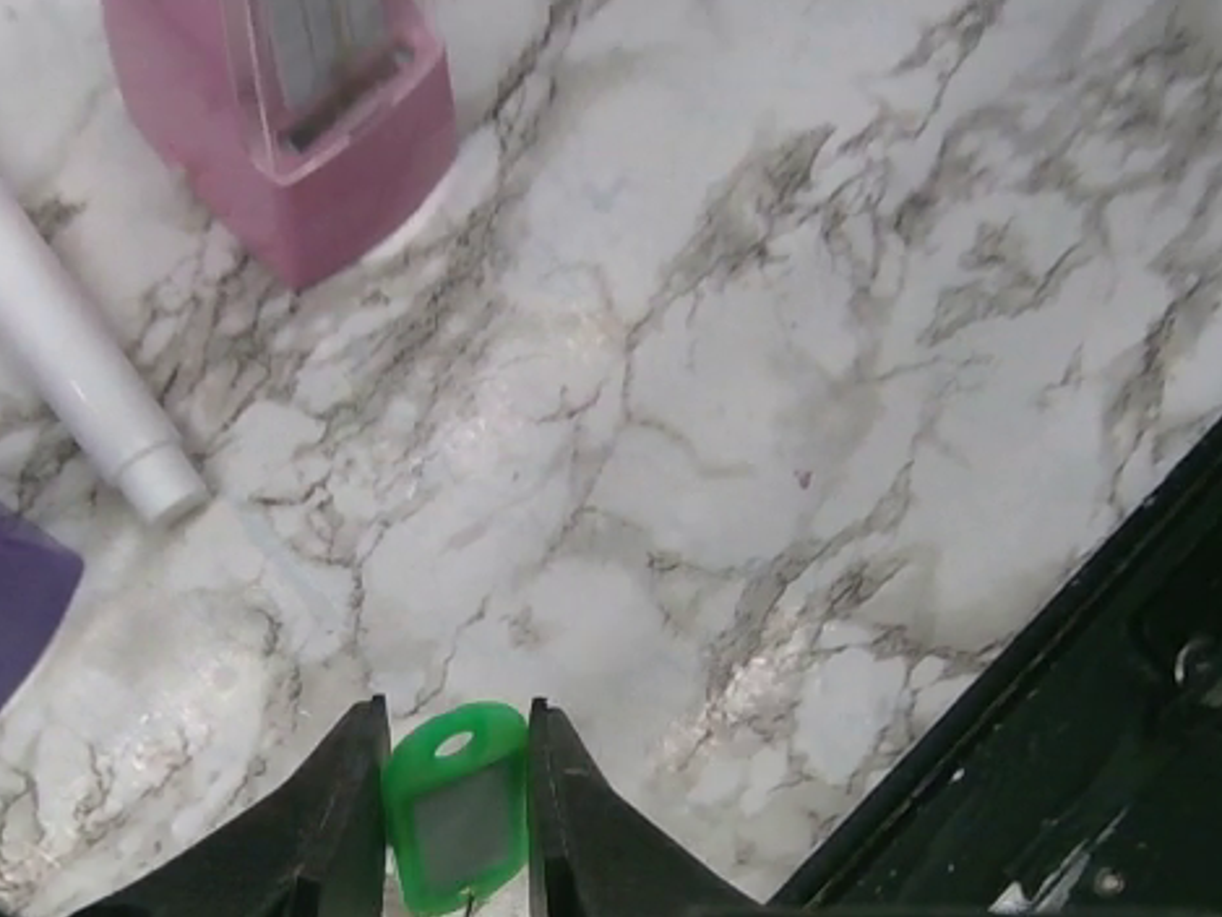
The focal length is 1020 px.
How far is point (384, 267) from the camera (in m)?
0.401
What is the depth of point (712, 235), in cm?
42.0
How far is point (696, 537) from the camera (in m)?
0.406
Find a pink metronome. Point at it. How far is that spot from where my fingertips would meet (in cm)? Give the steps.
Where the fingertips would meet: pixel (460, 730), depth ~ 14.9 cm
Pink metronome: pixel (285, 82), depth ~ 31.2 cm
Ahead = object depth - fingertip depth = 31.2 - 14.9 = 16.3 cm
Right of the fingertips ~ -6.1 cm
Down from the fingertips ~ -17.9 cm
Total distance = sqrt(ahead**2 + right**2 + down**2) = sqrt(16.3**2 + (-6.1)**2 + (-17.9)**2) = 25.0 cm
